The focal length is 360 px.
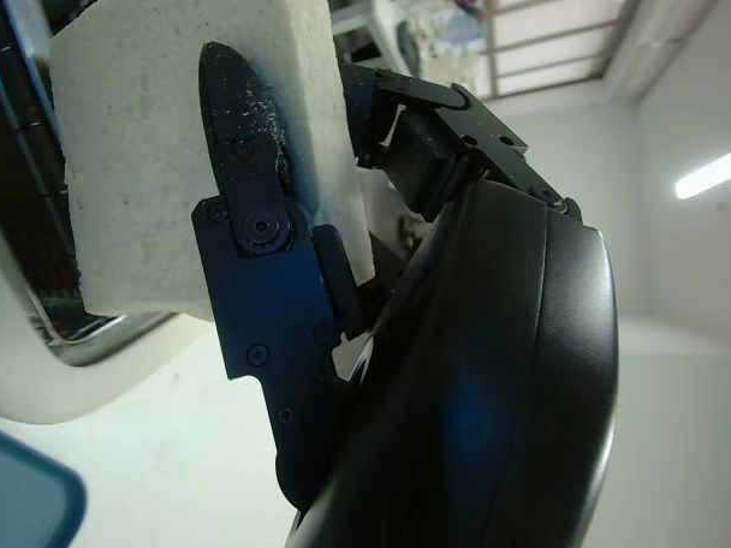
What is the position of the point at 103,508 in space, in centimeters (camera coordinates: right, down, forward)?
(-20.4, 18.3, 27.8)

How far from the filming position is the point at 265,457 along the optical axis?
0.478 metres

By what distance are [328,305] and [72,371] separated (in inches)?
4.20

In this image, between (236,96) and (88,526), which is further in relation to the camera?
(88,526)

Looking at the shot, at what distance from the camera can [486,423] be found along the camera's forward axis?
2.04 inches

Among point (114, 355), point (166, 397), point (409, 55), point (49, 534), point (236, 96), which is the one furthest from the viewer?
point (409, 55)

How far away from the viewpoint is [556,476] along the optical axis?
5.1 cm

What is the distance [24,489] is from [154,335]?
0.191 metres

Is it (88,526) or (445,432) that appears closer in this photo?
(445,432)

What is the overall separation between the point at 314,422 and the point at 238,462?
432 mm

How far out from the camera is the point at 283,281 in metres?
0.072

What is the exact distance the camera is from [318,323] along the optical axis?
7.2cm

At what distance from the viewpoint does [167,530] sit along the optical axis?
33.2 cm

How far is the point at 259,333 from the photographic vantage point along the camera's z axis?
0.232 ft

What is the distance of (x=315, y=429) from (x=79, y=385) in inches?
4.10

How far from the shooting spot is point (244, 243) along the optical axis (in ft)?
0.232

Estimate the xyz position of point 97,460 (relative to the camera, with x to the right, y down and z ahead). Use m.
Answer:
(-0.207, 0.144, 0.276)

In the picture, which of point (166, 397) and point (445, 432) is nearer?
point (445, 432)

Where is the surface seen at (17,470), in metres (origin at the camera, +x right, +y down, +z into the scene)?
(-0.223, 0.126, 0.222)

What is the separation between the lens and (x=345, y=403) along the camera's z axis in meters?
0.070

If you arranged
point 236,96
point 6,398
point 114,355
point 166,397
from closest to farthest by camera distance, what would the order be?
point 236,96 < point 6,398 < point 114,355 < point 166,397
